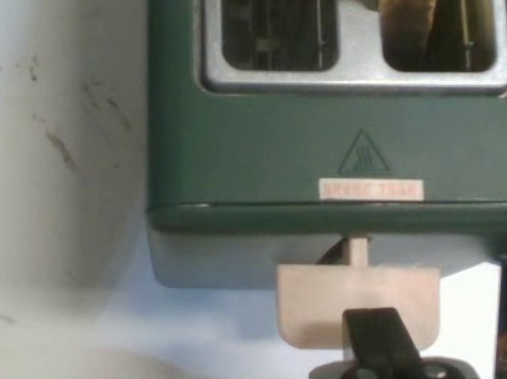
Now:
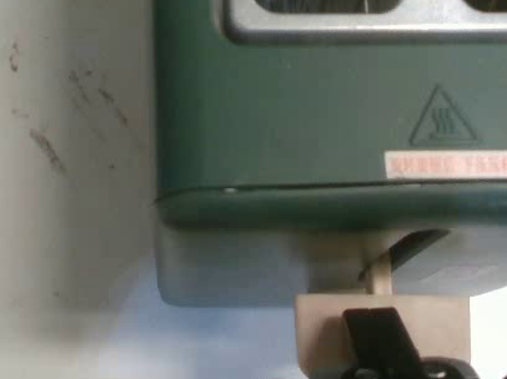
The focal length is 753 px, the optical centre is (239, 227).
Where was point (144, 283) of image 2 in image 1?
[142, 266]
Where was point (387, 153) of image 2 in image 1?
[321, 180]
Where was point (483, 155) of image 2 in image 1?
[394, 182]
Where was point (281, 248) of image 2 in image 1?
[245, 247]
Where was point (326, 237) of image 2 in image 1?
[277, 240]
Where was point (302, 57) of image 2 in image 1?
[260, 105]
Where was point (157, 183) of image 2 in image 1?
[148, 198]
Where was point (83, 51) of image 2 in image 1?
[93, 64]
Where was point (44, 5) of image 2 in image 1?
[60, 23]
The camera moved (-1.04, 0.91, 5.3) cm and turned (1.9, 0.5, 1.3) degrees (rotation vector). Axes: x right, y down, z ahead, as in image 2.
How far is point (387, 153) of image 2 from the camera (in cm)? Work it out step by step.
Match in image 1: (321, 180)
Lens distortion: small
Corrected for the turn = (321, 180) rotated by (-1.9, -0.5, -1.3) degrees = (313, 203)
Disparity in x = 313 − 387 = -74 px
Pixels from centre = 313 − 239 = 74 px
Depth = (focal length × move right − pixels from centre × move ahead) ÷ disparity = (753 × (-1.04) − 74 × 5.3) ÷ (-74) = (-783.12 − 392.2) ÷ (-74) = -1175.32 ÷ (-74) = 15.9 cm
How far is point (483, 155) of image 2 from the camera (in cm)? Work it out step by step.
Match in image 1: (394, 182)
Lens distortion: small
Corrected for the turn = (394, 182) rotated by (-1.9, -0.5, -1.3) degrees = (386, 204)
Disparity in x = 386 − 483 = -97 px
Pixels from centre = 386 − 239 = 147 px
Depth = (focal length × move right − pixels from centre × move ahead) ÷ disparity = (753 × (-1.04) − 147 × 5.3) ÷ (-97) = (-783.12 − 779.1) ÷ (-97) = -1562.22 ÷ (-97) = 16.1 cm
